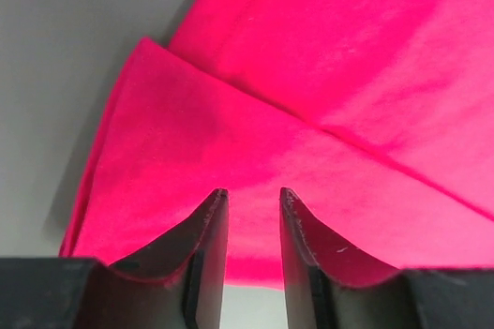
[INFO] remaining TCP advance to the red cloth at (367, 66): 5.9 cm
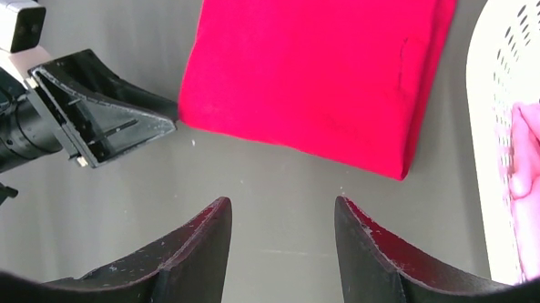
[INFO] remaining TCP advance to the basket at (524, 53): 11.2 cm
